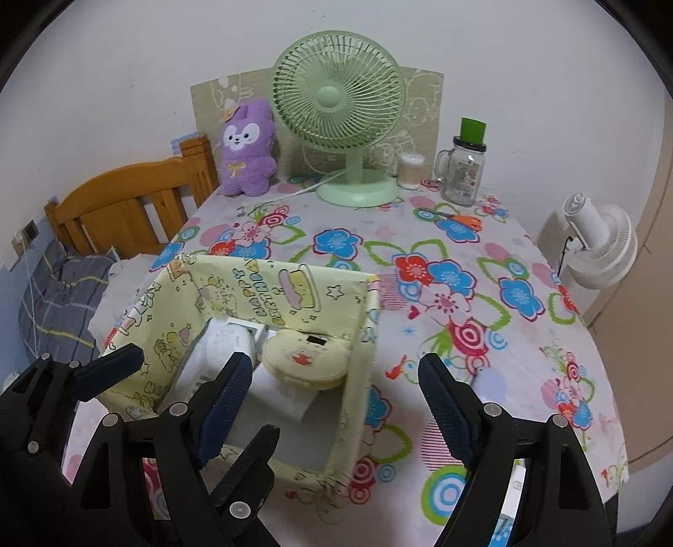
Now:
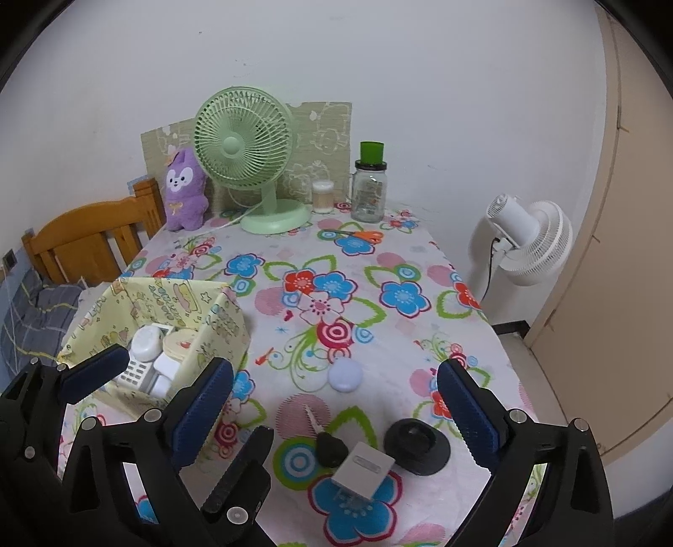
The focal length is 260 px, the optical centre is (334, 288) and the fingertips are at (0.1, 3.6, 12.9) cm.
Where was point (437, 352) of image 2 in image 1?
[558, 361]
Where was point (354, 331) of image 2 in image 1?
[487, 335]
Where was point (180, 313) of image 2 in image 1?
[281, 309]
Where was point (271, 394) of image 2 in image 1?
[414, 416]
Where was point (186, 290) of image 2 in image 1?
[302, 279]
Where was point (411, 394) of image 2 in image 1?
[543, 406]
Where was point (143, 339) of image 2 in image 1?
[225, 346]
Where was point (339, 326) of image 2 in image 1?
[470, 328]
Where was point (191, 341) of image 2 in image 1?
[315, 355]
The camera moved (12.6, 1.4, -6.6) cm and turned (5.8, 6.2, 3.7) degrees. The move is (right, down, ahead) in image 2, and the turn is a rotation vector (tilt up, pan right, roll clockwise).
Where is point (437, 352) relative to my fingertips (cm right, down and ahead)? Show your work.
In image 1: (558, 361)
Lens distortion: too large to triangulate
Estimated depth: about 30.7 cm
Right of the camera: about 13.2 cm
Down from the camera: about 8.2 cm
Offset = (right, down, depth) - fingertips = (13.2, 8.2, 30.7) - (0.1, 3.6, 12.9) = (13.1, 4.6, 17.8) cm
Between the fingers? no
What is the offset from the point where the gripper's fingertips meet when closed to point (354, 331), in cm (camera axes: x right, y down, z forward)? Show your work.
In image 1: (487, 335)
Lens distortion: too large to triangulate
Estimated depth: about 33.6 cm
Right of the camera = (x - centre x) * depth / focal length = (354 - 334) * 33.6 / 260 = 2.6 cm
Down from the camera = (y - centre y) * depth / focal length = (331 - 288) * 33.6 / 260 = 5.6 cm
Offset = (right, down, depth) - fingertips = (2.6, 5.6, 33.6) - (0.1, 3.6, 12.9) = (2.5, 2.0, 20.7) cm
Between the fingers? no
